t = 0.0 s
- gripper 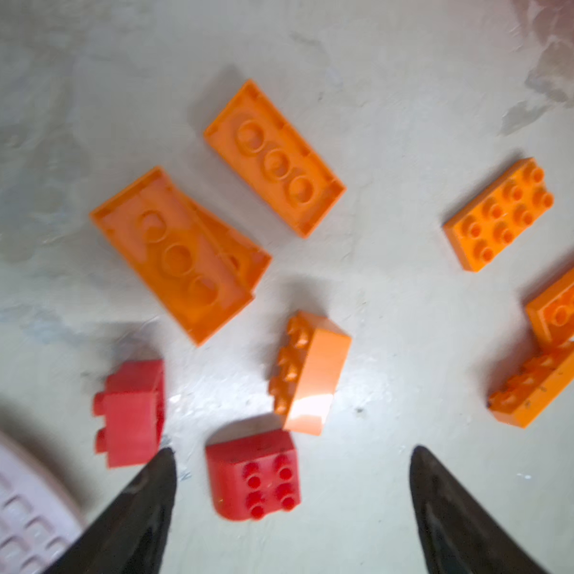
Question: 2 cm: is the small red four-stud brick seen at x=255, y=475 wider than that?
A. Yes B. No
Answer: A.

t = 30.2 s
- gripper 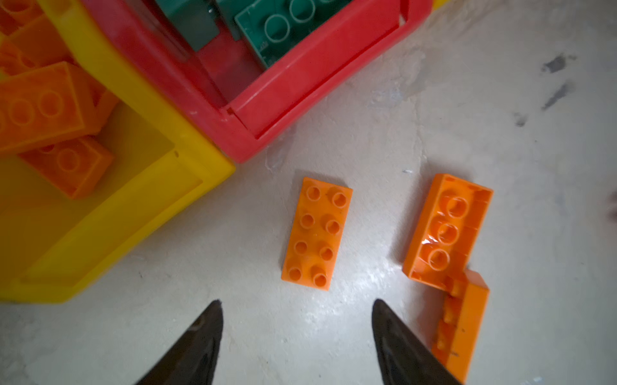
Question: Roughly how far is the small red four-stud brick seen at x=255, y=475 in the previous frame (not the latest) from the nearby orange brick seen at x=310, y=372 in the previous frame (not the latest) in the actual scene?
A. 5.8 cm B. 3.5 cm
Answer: A.

